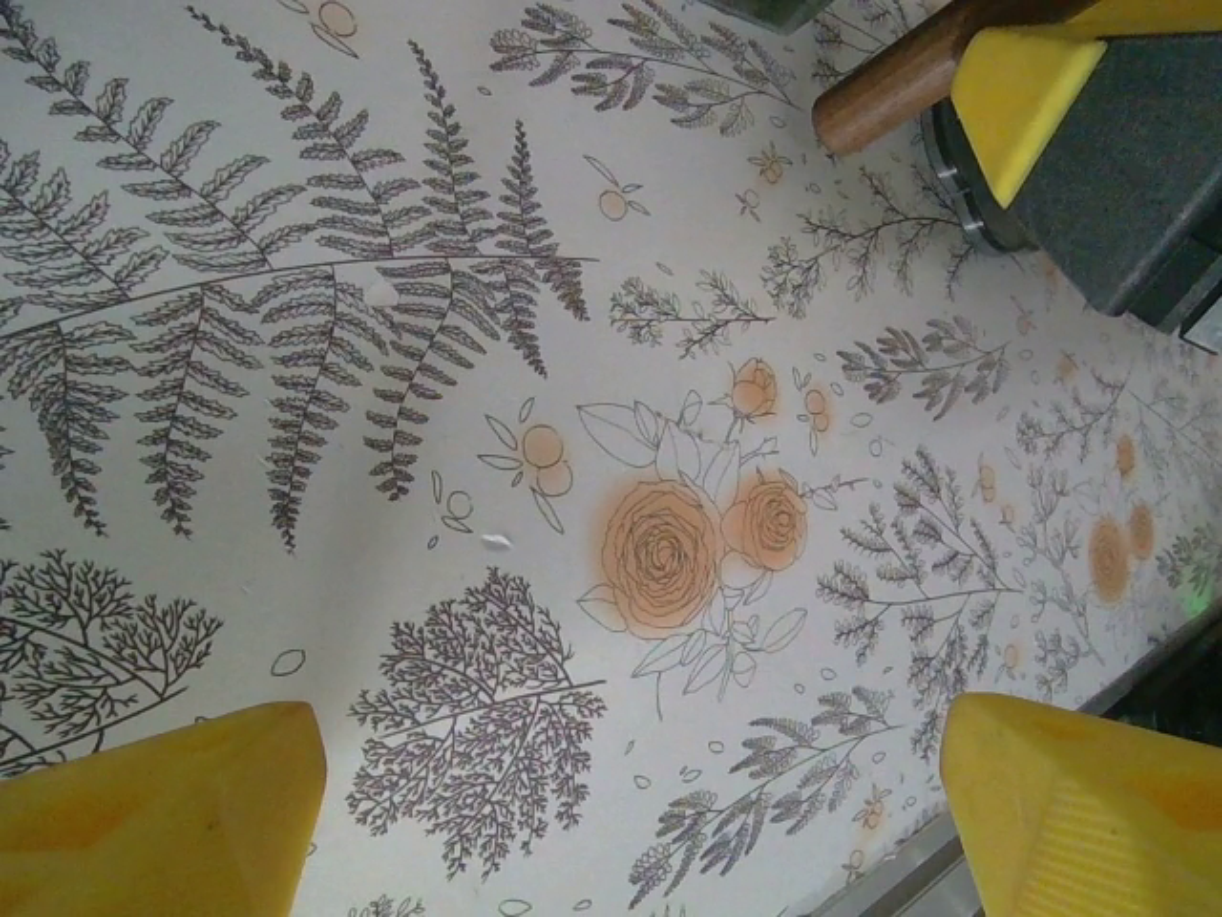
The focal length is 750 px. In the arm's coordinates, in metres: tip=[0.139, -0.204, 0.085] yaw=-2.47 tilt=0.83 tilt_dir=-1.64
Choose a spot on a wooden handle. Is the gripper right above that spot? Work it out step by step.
Wooden handle: at (905, 77)
Spot straight below the gripper: (416, 664)
Error right in the image ~ 0.109 m
Error up in the image ~ 0.146 m
Image right, in the arm's axes = (cos(yaw), sin(yaw)) = (cos(-2.47), sin(-2.47)) = (-0.783, -0.622)
Image up, in the arm's axes = (-sin(yaw), cos(yaw)) = (0.622, -0.783)
Move = error right * image right + error up * image up = 0.109 * (-0.783, -0.622) + 0.146 * (0.622, -0.783) = (0.005, -0.182) m
New position = tip + move = (0.139, -0.204) + (0.005, -0.182) = (0.144, -0.386) m
Length of the move = sqrt(0.005**2 + (-0.182)**2) = 0.182 m
Lined up (within 0.02 m)? 0.182 >= 0.02, so no
